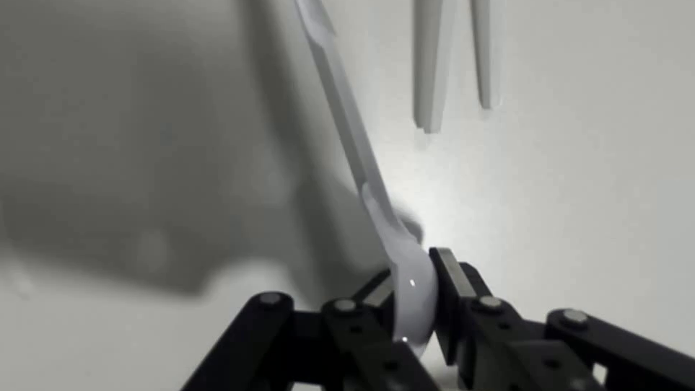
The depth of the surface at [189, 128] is 0.125 m.
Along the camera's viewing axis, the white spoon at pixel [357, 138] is 0.146 m out.
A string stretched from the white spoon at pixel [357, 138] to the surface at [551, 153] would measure 0.078 m.
